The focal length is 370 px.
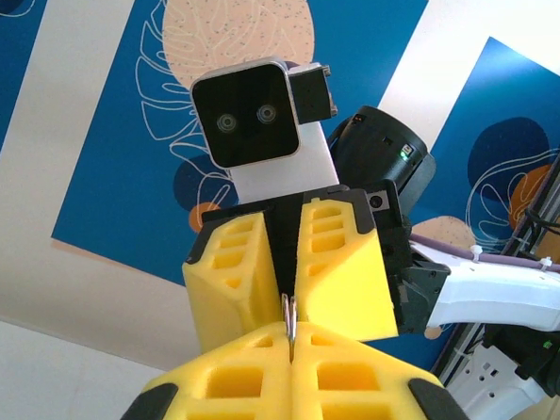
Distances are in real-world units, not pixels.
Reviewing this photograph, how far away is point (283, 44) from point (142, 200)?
34.6cm

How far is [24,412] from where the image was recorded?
47.2 centimetres

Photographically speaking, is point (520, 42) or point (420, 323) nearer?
point (420, 323)

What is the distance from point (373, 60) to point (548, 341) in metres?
0.463

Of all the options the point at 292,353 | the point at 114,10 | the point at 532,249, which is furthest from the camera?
the point at 532,249

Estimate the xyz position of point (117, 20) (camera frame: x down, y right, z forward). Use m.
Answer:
(-0.289, -0.247, 0.559)

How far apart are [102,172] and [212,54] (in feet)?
0.867

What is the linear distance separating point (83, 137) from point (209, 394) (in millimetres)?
630

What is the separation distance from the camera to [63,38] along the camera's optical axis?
558 millimetres

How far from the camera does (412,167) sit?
247 millimetres

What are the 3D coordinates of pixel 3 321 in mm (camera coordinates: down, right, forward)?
(176, -435, 589)

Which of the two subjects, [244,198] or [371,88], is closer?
[244,198]

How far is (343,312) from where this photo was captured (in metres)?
0.101

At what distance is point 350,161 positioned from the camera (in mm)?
242

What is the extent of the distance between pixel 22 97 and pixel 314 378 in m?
0.681

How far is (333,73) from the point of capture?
60.5 cm

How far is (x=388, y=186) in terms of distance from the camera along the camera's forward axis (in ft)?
0.602

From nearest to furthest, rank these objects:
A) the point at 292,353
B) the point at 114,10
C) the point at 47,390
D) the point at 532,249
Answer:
the point at 292,353, the point at 47,390, the point at 114,10, the point at 532,249

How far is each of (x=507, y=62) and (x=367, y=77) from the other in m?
0.252

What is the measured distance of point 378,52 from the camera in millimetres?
603

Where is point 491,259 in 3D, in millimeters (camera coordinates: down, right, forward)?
(48, 204, 351)

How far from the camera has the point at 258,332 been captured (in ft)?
0.276

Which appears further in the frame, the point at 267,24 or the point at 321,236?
the point at 267,24
